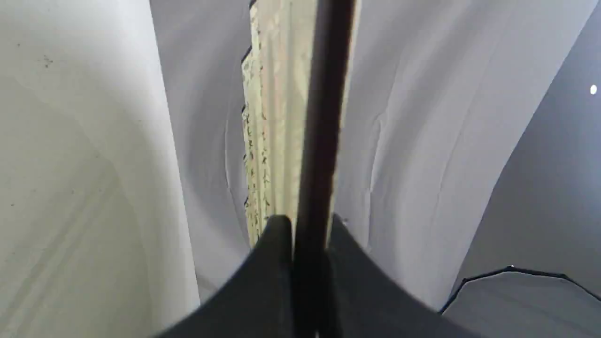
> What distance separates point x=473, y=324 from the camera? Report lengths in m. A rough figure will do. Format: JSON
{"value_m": 2.0}
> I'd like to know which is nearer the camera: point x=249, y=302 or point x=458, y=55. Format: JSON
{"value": "point x=249, y=302"}
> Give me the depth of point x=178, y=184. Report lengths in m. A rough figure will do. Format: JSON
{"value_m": 0.5}
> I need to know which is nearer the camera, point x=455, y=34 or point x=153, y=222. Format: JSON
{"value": "point x=153, y=222"}
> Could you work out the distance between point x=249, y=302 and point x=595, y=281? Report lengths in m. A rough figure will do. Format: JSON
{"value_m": 2.5}
